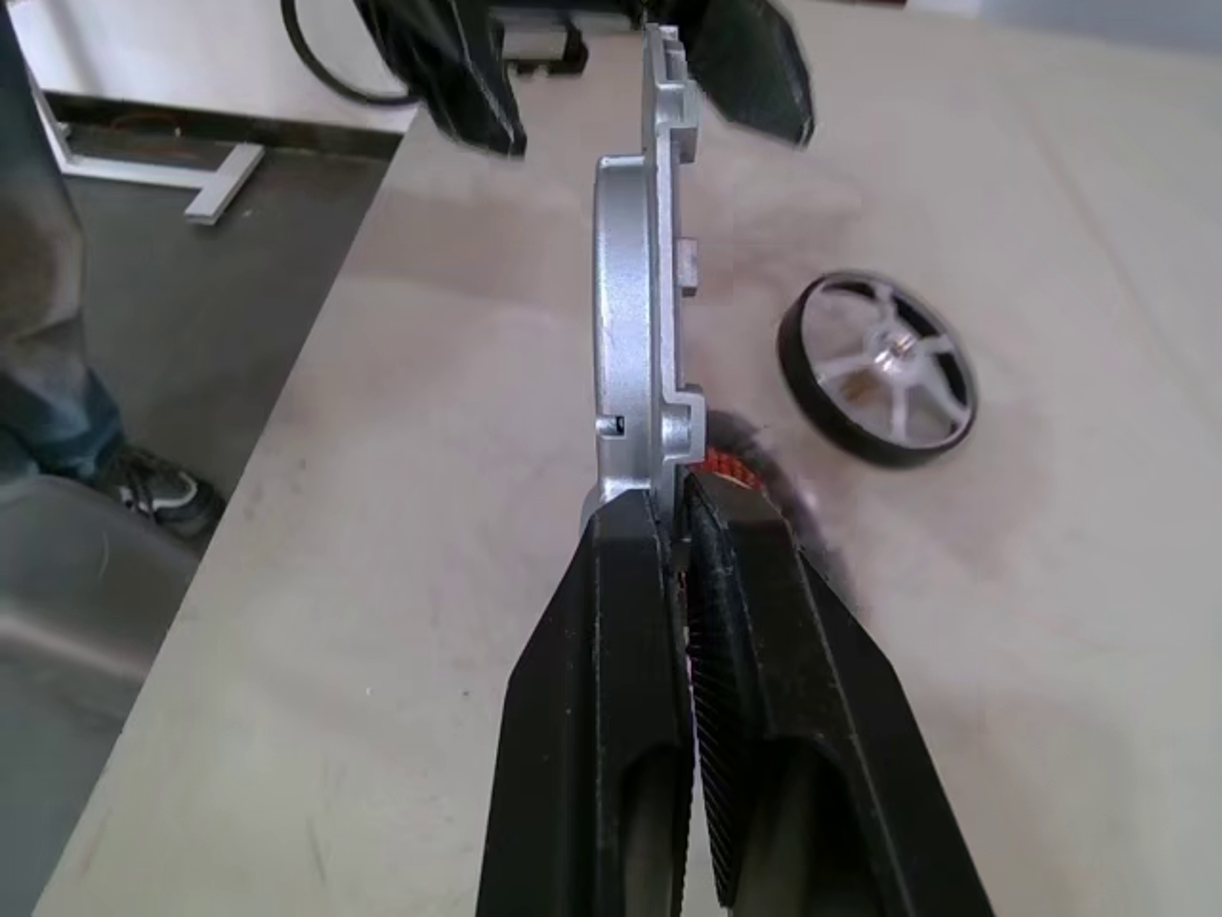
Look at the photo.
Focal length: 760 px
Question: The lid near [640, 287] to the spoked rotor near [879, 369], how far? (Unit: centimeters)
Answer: 21.6 centimeters

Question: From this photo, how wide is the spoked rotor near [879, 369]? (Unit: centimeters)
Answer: 8.3 centimeters

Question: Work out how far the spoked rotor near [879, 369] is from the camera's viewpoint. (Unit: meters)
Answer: 0.295 meters

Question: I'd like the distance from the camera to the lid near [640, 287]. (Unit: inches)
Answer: 4.1 inches

